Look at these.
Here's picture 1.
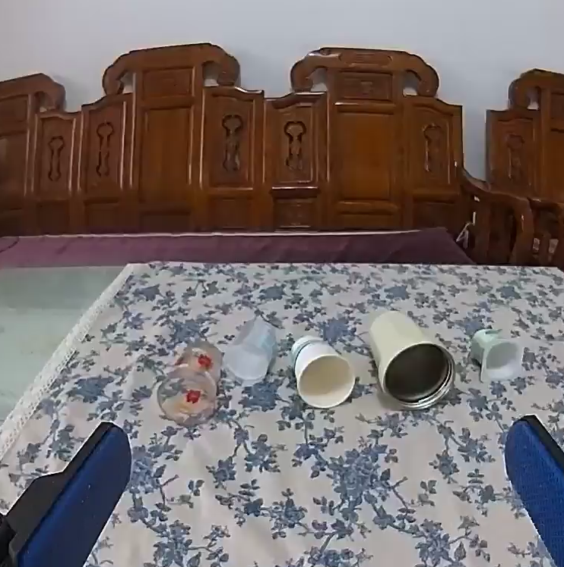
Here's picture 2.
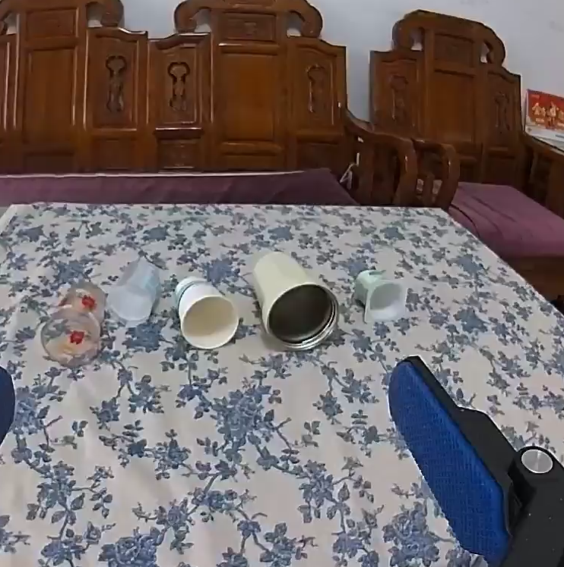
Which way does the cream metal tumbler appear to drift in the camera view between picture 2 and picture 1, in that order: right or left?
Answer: right
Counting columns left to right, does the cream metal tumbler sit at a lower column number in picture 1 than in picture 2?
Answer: no
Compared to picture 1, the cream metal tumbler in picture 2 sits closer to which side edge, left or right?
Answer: left
